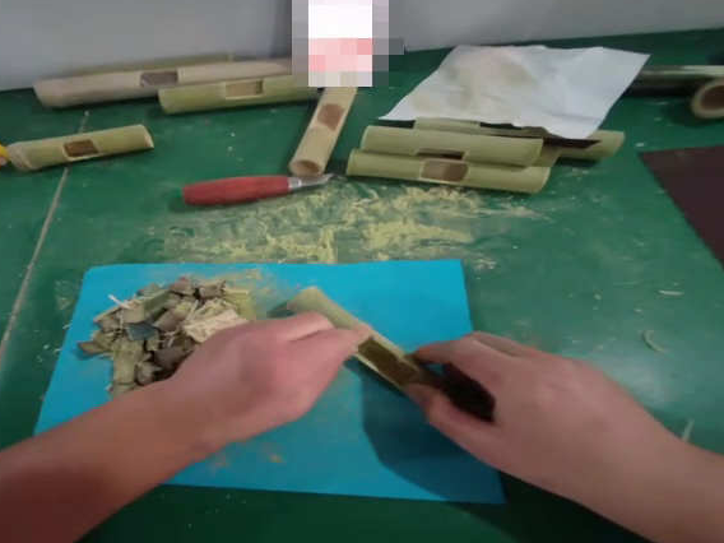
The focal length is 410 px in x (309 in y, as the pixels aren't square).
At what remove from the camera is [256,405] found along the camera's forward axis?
0.640 feet

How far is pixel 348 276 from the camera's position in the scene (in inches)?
12.91

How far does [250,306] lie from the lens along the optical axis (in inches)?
11.76

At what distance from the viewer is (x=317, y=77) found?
47.1 centimetres

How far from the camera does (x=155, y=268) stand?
317mm

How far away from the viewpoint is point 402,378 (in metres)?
0.261

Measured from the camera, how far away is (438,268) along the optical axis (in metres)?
0.335

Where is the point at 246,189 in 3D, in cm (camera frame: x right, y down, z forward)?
(-9.9, -9.1, 35.1)

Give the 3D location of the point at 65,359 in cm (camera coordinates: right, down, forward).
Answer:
(-21.6, 8.5, 26.0)

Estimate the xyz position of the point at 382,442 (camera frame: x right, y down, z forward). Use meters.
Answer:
(0.013, 0.140, 0.252)

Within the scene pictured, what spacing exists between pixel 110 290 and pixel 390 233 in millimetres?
235

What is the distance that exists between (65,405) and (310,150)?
0.339 meters

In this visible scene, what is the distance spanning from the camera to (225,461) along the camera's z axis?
0.763 feet

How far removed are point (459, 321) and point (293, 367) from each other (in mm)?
145

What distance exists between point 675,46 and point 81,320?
0.647 m

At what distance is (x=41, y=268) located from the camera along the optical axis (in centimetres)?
30.9

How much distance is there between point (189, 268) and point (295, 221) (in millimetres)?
104

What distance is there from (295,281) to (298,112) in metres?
0.260
